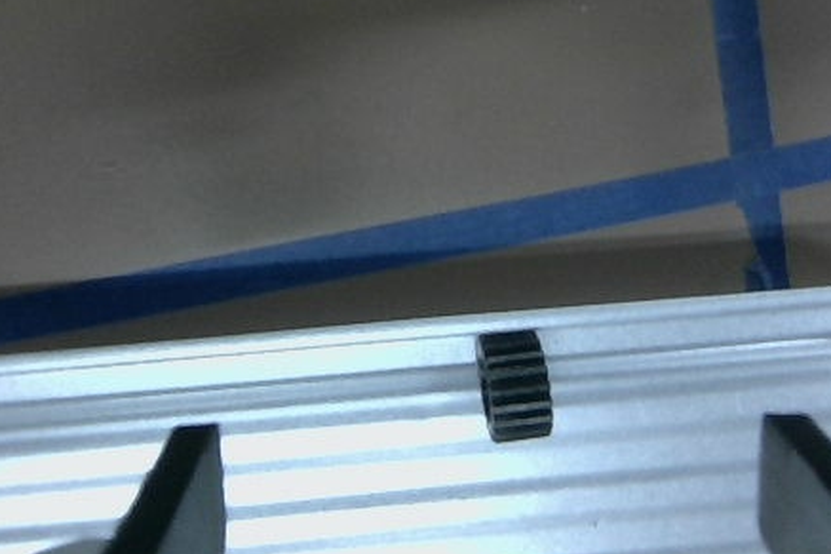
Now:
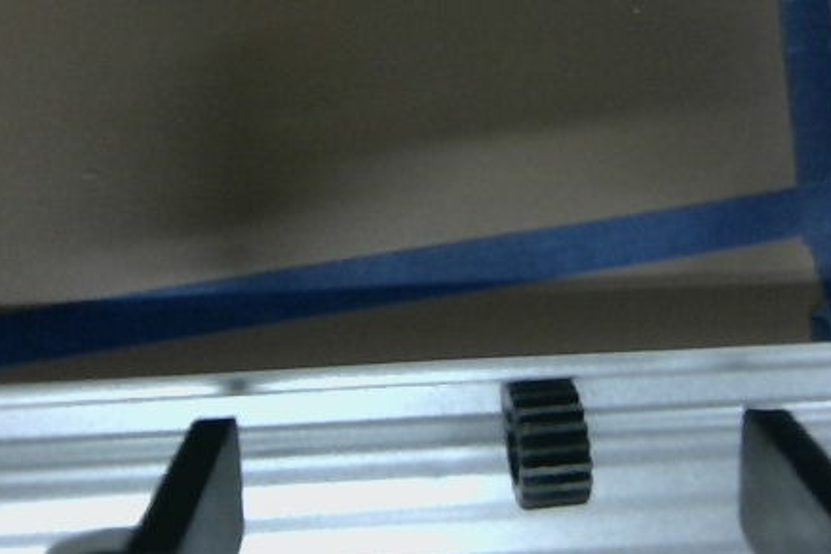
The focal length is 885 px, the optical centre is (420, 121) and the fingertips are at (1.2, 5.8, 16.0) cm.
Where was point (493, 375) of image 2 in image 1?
[467, 330]
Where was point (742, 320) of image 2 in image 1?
[684, 275]
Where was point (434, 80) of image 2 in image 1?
[407, 74]
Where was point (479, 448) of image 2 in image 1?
[457, 392]
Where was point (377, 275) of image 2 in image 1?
[364, 245]
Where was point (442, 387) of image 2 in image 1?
[423, 341]
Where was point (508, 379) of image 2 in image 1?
[480, 332]
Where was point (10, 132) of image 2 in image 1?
[33, 132]
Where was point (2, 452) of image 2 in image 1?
[41, 410]
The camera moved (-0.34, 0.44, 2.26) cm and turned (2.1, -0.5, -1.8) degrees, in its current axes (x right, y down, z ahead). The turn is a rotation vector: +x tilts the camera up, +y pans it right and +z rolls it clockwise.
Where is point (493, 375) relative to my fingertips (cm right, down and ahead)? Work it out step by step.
In image 1: (467, 330)
Lens distortion: small
Without the rotation = (467, 330) rotated by (-2.1, 0.5, 1.8) degrees = (468, 366)
Disparity in x = 468 - 493 = -25 px
Pixels from centre = 468 - 420 = 48 px
Depth = (focal length * move right - pixels from centre * move ahead) / disparity = (885 * (-0.34) - 48 * 2.26) / (-25) = (-300.9 - 108.48) / (-25) = -409.38 / (-25) = 16.4 cm
Right of the camera = (x - centre x) * depth / focal length = (493 - 420) * 16.4 / 885 = 1.4 cm
Down from the camera = (y - centre y) * depth / focal length = (375 - 121) * 16.4 / 885 = 4.7 cm
From the fingertips = (right, down, depth) - fingertips = (1.4, 4.7, 16.4) - (1.2, 5.8, 16.0) = (0.2, -1.1, 0.4) cm
Between the fingers? maybe
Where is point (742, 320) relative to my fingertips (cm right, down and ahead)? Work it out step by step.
In image 1: (684, 275)
Lens distortion: small
Without the rotation = (684, 275) rotated by (-2.1, 0.5, 1.8) degrees = (689, 318)
Disparity in x = 689 - 742 = -53 px
Pixels from centre = 689 - 420 = 269 px
Depth = (focal length * move right - pixels from centre * move ahead) / disparity = (885 * (-0.34) - 269 * 2.26) / (-53) = (-300.9 - 607.94) / (-53) = -908.84 / (-53) = 17.1 cm
Right of the camera = (x - centre x) * depth / focal length = (742 - 420) * 17.1 / 885 = 6.2 cm
Down from the camera = (y - centre y) * depth / focal length = (320 - 121) * 17.1 / 885 = 3.8 cm
From the fingertips = (right, down, depth) - fingertips = (6.2, 3.8, 17.1) - (1.2, 5.8, 16.0) = (5.0, -2.0, 1.1) cm
Between the fingers? no
